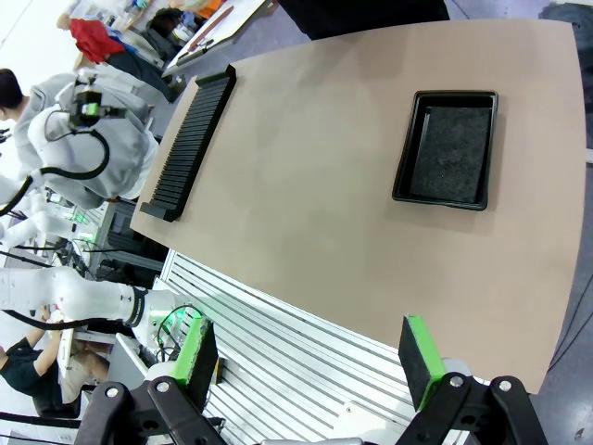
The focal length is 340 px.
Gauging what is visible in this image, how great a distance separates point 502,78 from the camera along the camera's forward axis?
1.390 feet

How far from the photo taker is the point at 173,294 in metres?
1.022

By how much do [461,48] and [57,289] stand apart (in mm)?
1074

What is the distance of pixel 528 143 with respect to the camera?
1.250 ft

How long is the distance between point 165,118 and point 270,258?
10.914 ft

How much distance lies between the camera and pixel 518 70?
0.408 meters

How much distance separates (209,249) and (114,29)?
3.763 m

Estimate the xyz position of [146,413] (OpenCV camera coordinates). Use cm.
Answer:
(-4.7, 5.8, 8.6)

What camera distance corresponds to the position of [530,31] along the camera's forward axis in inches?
15.75

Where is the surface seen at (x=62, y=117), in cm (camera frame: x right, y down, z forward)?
(-61.6, -29.3, 68.4)

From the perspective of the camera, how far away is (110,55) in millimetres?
2522

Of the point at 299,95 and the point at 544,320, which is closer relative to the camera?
the point at 544,320

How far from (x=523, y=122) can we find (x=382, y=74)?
0.287 metres

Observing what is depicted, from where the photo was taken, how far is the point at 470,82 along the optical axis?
0.460m

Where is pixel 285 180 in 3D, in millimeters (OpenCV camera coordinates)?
(-23, -96, 653)

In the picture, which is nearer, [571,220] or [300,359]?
[571,220]

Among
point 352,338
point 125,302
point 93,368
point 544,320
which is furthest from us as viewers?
point 93,368

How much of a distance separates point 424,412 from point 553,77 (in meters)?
0.543

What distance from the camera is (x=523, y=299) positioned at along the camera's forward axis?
34.1 cm

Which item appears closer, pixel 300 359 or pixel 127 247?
pixel 300 359

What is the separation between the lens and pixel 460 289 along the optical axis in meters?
0.399

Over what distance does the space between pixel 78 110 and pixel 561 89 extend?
0.995m

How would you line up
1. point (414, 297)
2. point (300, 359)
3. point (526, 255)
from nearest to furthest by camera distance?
point (526, 255), point (414, 297), point (300, 359)
